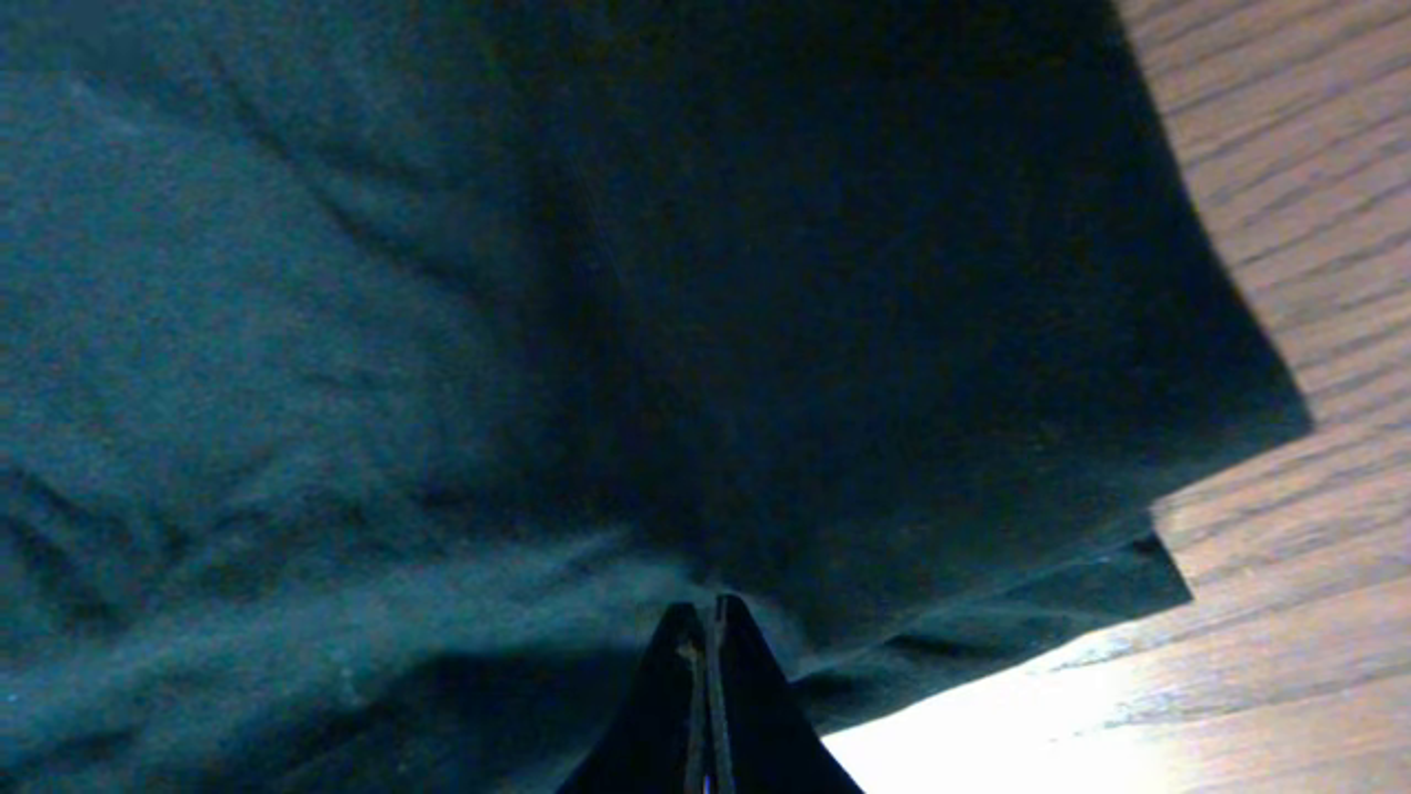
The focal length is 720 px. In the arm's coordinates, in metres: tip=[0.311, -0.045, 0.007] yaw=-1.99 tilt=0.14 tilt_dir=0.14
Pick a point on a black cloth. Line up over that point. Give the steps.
Black cloth: pixel (556, 318)
Spot straight below the gripper: (706, 585)
Error right in the picture ≈ -0.022 m
Error up in the picture ≈ 0.042 m
Picture right, in the arm's axes = (cos(yaw), sin(yaw)) = (cos(-1.99), sin(-1.99)) = (-0.407, -0.913)
Picture up, in the arm's axes = (-sin(yaw), cos(yaw)) = (0.913, -0.407)
Move = error right * picture right + error up * picture up = -0.022 * (-0.407, -0.913) + 0.042 * (0.913, -0.407) = (0.047, 0.003) m
Target = tip + move = (0.311, -0.045) + (0.047, 0.003) = (0.358, -0.042) m
Distance to move = sqrt(0.047^2 + 0.003^2) = 0.047 m
Lined up already (within 0.02 m)? 0.047 >= 0.02, so no
